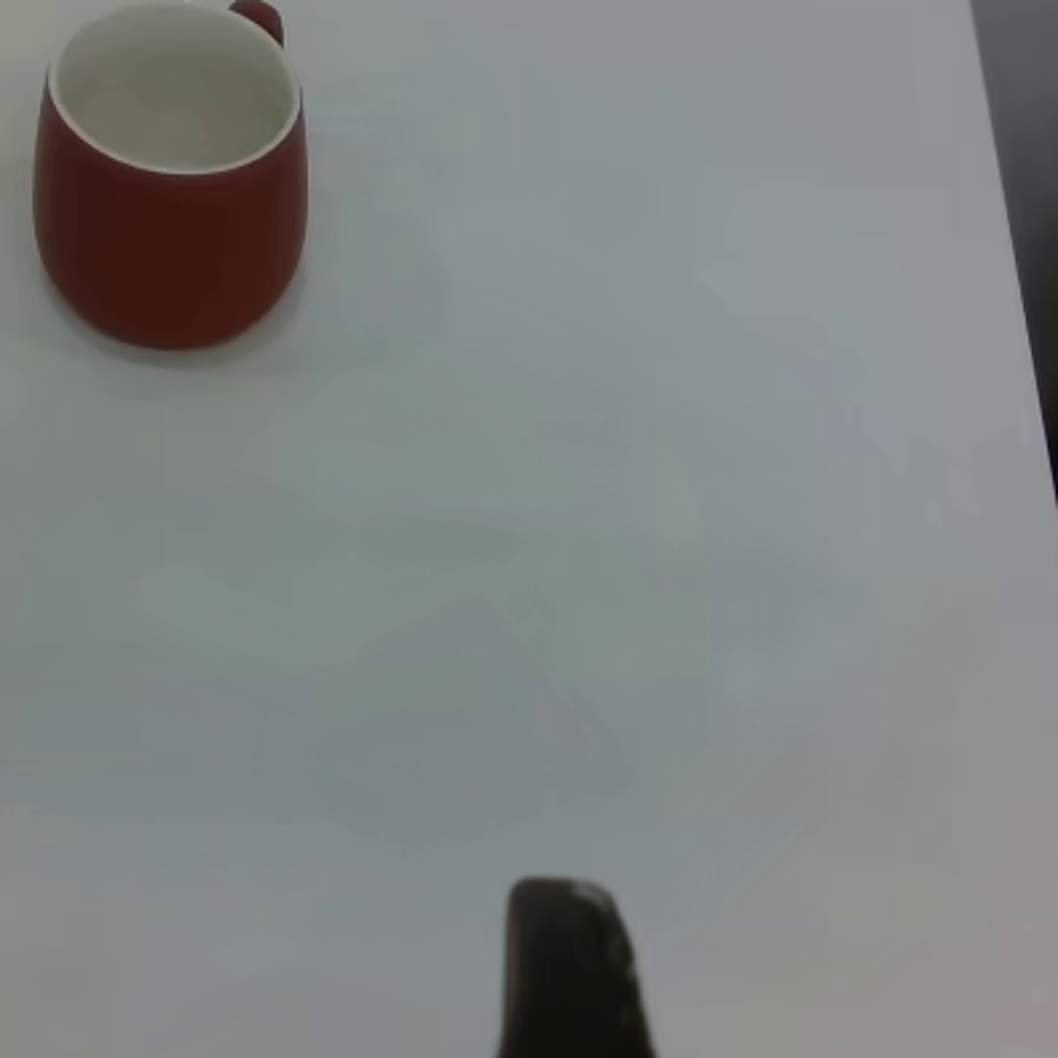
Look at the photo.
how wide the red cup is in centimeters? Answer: 8.4 centimetres.
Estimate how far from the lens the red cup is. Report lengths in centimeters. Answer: 53.1 centimetres.
